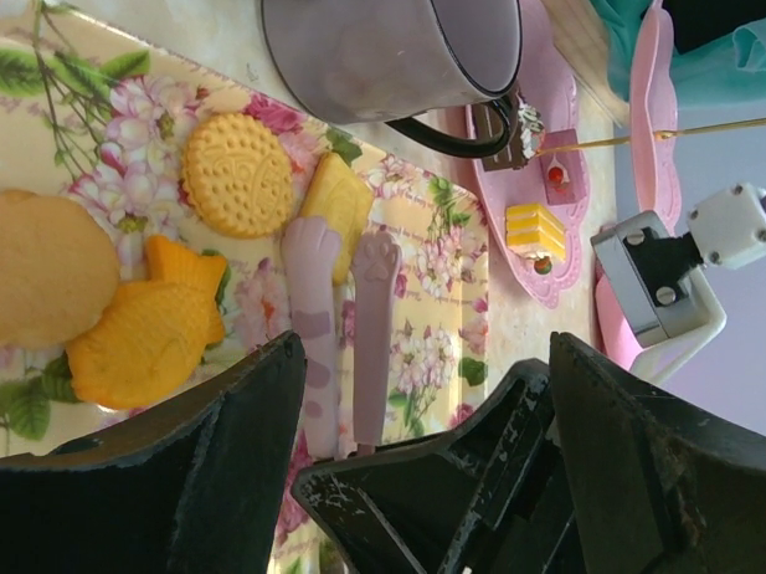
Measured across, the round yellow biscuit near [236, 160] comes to 0.043 meters.
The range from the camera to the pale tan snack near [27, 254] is 0.138 meters.
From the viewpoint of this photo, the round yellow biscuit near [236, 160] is 0.203 meters away.
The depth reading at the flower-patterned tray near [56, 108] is 0.161 meters.
